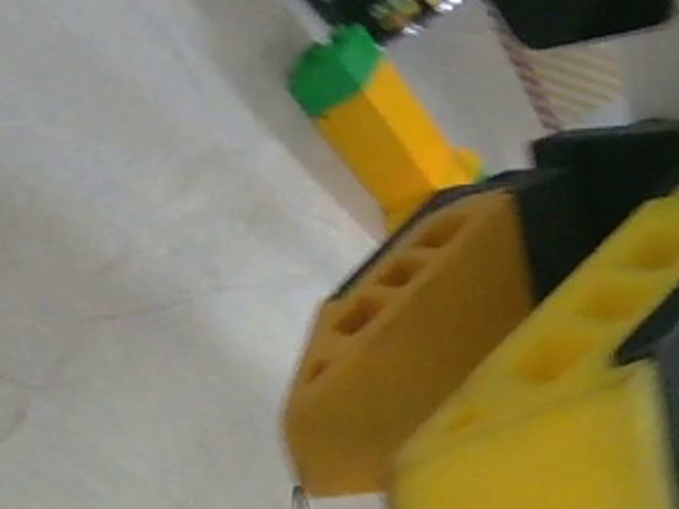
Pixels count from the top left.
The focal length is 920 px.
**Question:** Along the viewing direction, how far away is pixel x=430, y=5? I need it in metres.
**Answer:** Approx. 0.442m.

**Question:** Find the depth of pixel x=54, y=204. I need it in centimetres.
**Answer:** Approx. 30.7cm.

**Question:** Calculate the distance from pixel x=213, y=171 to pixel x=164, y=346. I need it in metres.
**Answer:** Approx. 0.083m.

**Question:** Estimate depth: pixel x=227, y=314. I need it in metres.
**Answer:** Approx. 0.349m.

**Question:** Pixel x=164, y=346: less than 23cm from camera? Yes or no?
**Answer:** No.

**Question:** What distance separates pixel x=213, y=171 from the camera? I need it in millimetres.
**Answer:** Approx. 370mm.

